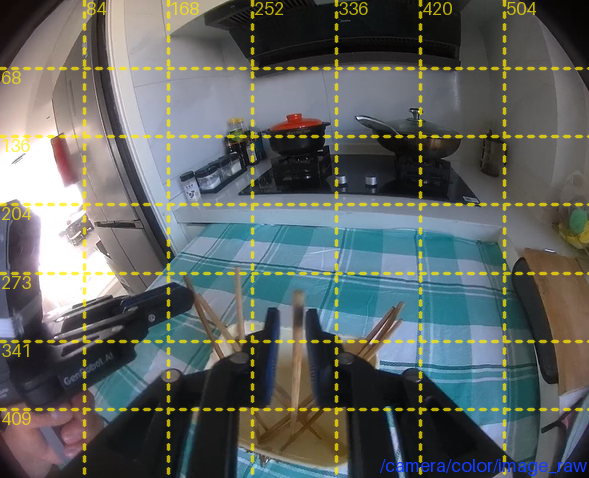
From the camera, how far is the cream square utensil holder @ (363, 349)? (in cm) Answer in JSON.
{"result_cm": 18.6}
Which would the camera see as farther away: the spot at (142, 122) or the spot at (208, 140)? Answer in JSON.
{"result": "spot at (208, 140)"}
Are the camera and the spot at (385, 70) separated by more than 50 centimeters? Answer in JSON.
{"result": true}
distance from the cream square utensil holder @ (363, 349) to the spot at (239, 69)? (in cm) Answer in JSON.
{"result_cm": 123.9}
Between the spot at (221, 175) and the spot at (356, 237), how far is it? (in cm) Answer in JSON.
{"result_cm": 59.7}
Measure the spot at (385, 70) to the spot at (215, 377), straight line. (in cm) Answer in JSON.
{"result_cm": 108.5}
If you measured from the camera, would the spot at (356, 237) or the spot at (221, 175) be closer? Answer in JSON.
{"result": "spot at (356, 237)"}
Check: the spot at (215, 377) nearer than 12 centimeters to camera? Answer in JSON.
{"result": true}
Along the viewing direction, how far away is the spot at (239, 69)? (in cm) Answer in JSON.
{"result_cm": 82.6}
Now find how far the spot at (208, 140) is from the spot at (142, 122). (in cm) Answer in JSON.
{"result_cm": 35.3}
